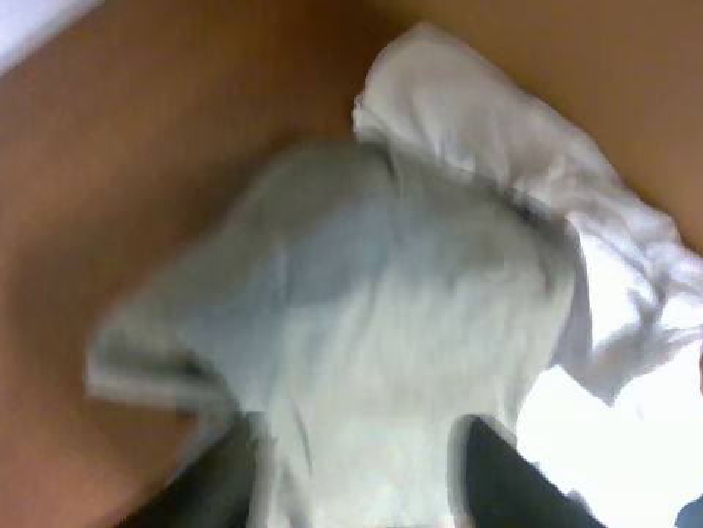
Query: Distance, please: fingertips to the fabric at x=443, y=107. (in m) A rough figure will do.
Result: 0.40 meters
